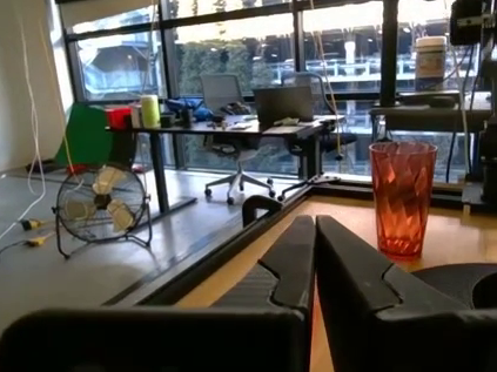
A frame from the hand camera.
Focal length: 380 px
| length estimate for the cup @ (403, 160) | 17.0 cm. |
| required jaw opening for the cup @ (403, 160) | 7.4 cm. |
| the cup @ (403, 160) observed depth | 52.2 cm. |
